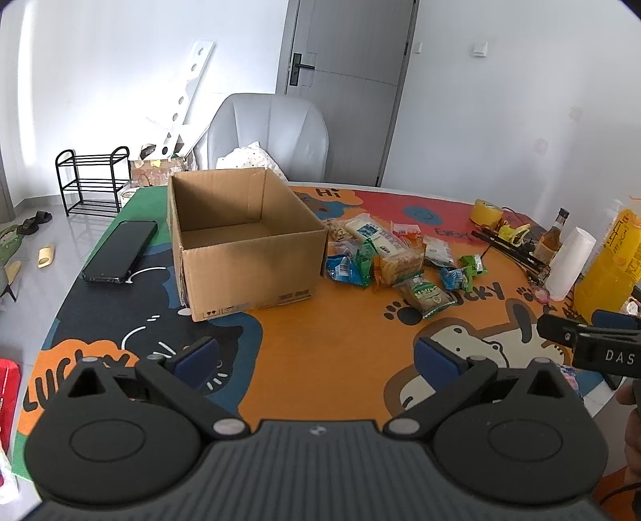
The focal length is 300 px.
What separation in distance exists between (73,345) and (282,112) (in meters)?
1.094

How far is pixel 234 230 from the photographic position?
458mm

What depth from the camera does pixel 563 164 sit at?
695 millimetres

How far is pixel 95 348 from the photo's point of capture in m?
0.249

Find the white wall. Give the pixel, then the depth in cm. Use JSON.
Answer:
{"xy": [100, 88], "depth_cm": 136.6}

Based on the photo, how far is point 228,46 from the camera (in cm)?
144.7

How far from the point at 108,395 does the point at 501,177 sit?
1.319 meters

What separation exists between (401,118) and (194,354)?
214.7 centimetres

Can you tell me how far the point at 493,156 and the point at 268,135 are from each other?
0.950 metres

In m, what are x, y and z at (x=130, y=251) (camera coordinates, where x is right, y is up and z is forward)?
(-0.269, 0.025, 0.369)

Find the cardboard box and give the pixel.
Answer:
[245, 240]

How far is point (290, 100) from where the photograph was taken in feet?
3.496

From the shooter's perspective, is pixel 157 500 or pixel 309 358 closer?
pixel 157 500

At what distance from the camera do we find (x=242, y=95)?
3.355 feet

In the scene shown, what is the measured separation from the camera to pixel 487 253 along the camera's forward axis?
21.47 inches

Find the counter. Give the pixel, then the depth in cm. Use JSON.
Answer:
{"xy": [341, 340], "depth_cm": 32.4}

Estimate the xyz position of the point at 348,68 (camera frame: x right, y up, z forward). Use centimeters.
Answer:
(20.9, 134.5, 166.9)

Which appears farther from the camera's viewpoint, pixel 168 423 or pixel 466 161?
pixel 466 161

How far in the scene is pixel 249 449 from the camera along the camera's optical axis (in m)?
0.051

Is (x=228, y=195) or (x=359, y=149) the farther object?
(x=359, y=149)
